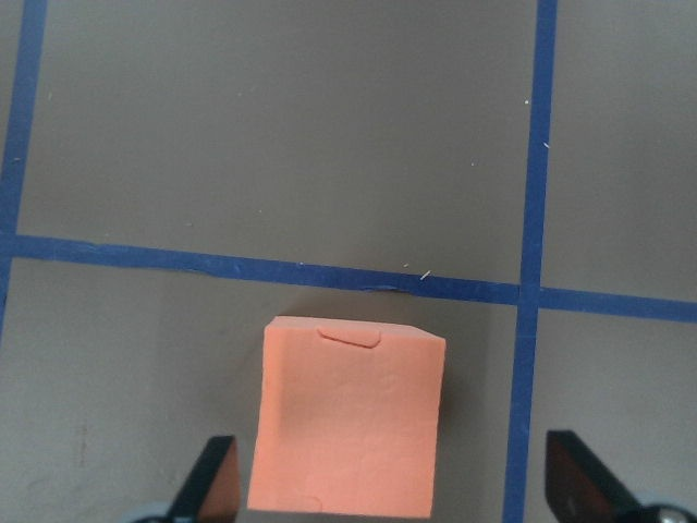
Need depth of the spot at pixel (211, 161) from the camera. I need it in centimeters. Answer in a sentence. It's 22.5 centimetres away.
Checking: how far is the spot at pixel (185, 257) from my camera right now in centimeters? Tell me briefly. 22.2 centimetres, roughly.
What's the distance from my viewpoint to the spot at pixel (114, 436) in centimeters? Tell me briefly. Maybe 21.7 centimetres.
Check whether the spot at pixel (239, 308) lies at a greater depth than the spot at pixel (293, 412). yes
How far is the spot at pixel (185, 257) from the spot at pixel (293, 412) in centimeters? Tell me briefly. 9.3 centimetres or so.
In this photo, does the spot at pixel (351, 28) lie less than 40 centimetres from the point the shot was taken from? yes
